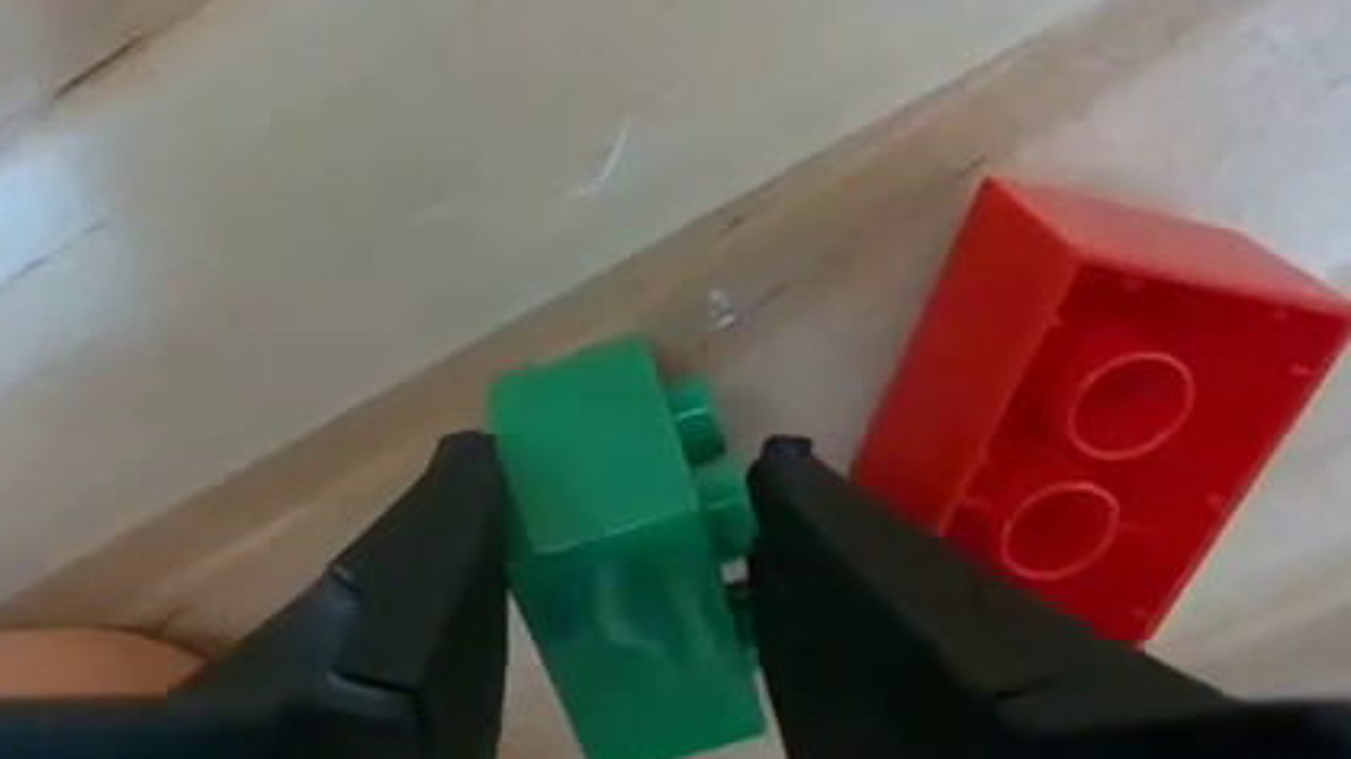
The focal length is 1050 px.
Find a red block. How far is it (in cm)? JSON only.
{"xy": [1124, 345], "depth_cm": 9.9}
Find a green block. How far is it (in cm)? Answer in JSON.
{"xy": [632, 519], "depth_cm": 9.6}
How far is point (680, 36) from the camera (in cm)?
10.4
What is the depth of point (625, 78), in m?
0.106
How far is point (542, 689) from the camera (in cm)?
14.6
